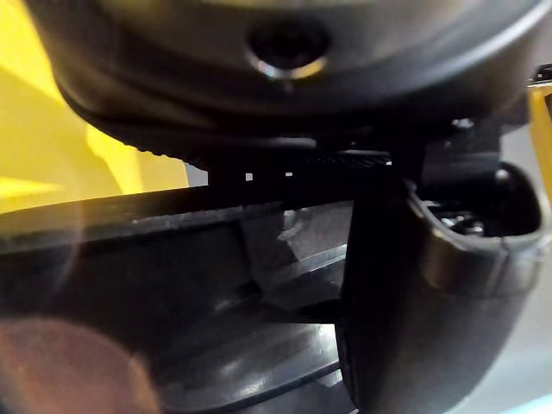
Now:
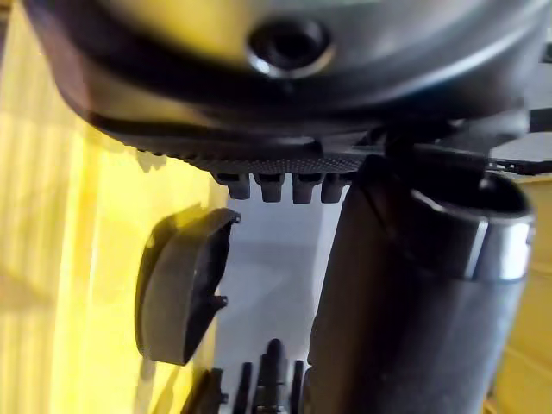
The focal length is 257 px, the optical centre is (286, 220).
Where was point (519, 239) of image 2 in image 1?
moved
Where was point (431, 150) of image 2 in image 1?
on the gripper
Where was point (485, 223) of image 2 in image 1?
moved
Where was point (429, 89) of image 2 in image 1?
on the gripper
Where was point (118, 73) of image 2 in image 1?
on the gripper
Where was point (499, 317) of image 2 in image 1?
moved
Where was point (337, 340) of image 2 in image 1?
on the gripper
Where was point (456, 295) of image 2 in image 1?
on the gripper
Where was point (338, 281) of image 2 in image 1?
on the gripper
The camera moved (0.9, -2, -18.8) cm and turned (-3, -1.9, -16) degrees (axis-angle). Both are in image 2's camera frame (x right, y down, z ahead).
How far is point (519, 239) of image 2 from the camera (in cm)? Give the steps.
In image 1: it moved, so can't triangulate
Estimated depth ~ 4.0 cm
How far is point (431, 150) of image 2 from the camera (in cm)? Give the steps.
In image 1: it moves with the camera, so can't triangulate
Estimated depth ~ 5.2 cm
